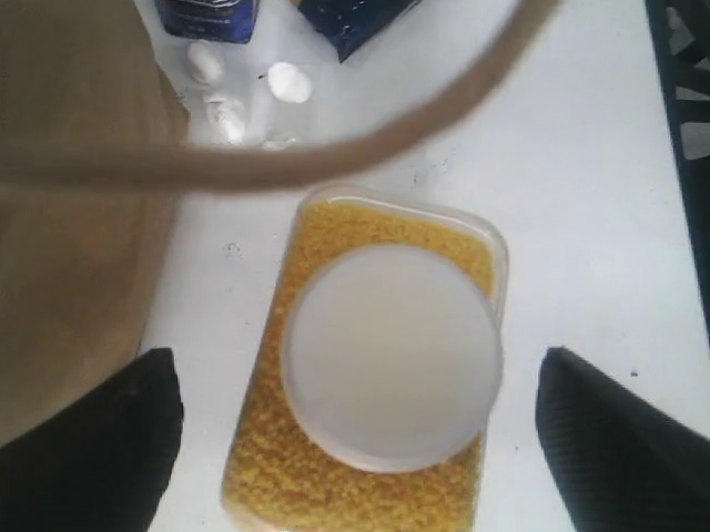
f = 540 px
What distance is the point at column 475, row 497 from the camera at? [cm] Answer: The point at column 475, row 497 lies at roughly 11.5 centimeters from the camera.
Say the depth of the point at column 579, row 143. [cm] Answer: Relative to the camera, the point at column 579, row 143 sits at a depth of 28.5 centimeters.
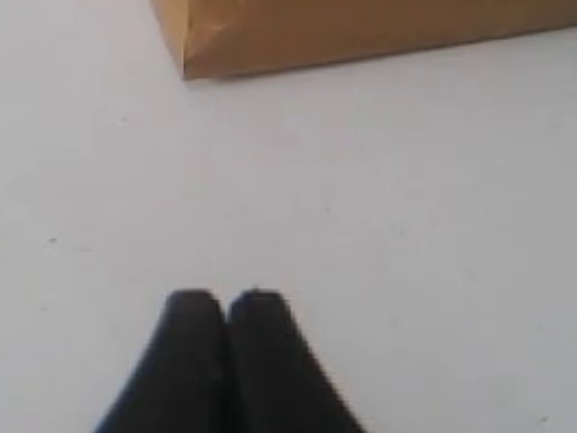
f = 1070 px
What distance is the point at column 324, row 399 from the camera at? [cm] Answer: The point at column 324, row 399 lies at roughly 9.5 centimeters from the camera.
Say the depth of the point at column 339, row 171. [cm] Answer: Relative to the camera, the point at column 339, row 171 sits at a depth of 32.2 centimeters.
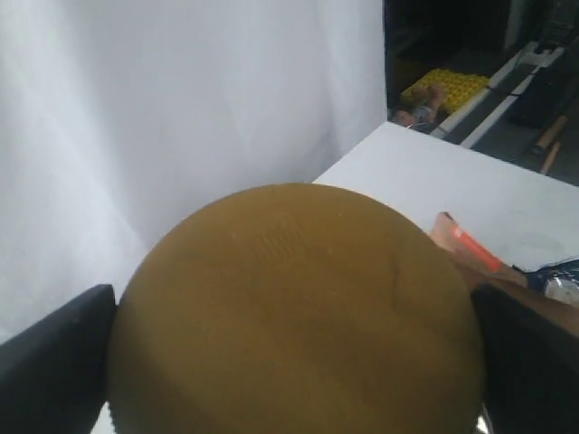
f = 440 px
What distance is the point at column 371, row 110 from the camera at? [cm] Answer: The point at column 371, row 110 lies at roughly 93.1 centimeters from the camera.
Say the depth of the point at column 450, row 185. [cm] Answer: Relative to the camera, the point at column 450, row 185 sits at a depth of 78.5 centimeters.
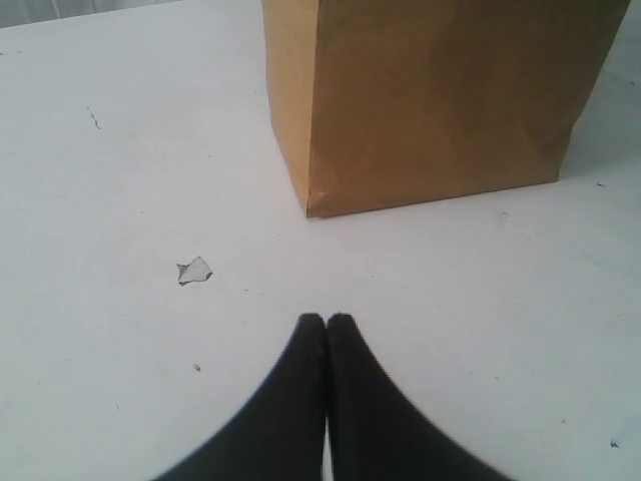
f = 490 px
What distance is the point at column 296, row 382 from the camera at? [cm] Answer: The point at column 296, row 382 lies at roughly 8.5 centimeters from the camera.
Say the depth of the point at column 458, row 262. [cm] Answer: Relative to the camera, the point at column 458, row 262 sits at a depth of 31.8 centimeters.
